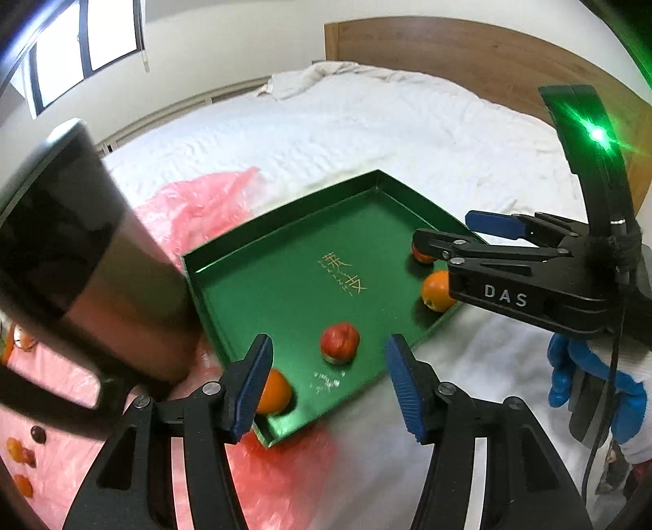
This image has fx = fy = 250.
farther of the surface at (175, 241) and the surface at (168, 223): the surface at (168, 223)
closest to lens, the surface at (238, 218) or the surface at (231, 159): the surface at (238, 218)
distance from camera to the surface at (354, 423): 16.4cm
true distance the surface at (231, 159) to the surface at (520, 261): 53.6cm
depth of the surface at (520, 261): 9.1cm
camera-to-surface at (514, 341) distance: 18.7cm
